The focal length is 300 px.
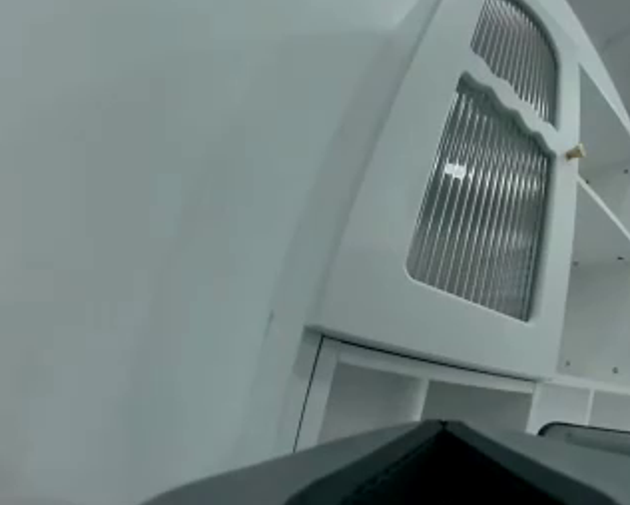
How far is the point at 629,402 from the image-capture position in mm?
478

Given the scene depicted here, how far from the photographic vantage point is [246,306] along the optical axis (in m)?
0.441

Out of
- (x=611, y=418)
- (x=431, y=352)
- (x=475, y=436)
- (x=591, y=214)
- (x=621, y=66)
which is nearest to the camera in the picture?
(x=475, y=436)

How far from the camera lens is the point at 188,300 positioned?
1.397 feet

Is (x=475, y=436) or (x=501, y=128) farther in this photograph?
(x=501, y=128)

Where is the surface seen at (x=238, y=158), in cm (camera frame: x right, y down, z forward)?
(-11.8, -13.7, 46.8)

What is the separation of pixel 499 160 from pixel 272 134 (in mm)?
344

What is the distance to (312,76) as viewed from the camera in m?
0.512

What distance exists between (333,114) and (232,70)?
7.18 inches

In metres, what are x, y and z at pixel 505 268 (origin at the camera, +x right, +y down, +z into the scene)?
(0.191, 0.015, 0.264)

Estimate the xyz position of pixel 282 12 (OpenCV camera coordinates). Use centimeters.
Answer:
(-9.4, -44.2, 51.6)

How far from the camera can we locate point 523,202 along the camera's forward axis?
0.932ft

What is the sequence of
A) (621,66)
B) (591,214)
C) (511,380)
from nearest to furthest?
1. (511,380)
2. (591,214)
3. (621,66)

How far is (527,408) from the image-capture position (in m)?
0.265

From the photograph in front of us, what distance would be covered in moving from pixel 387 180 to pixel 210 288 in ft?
0.987

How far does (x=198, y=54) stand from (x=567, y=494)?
62.6cm

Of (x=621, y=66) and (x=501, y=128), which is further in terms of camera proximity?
(x=621, y=66)

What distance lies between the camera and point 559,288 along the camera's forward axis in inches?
10.71

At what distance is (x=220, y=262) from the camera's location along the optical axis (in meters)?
0.442

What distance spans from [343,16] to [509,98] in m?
0.431

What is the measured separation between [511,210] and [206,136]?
1.425ft

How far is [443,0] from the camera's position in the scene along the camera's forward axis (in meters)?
0.285

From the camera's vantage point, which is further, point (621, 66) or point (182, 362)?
point (621, 66)
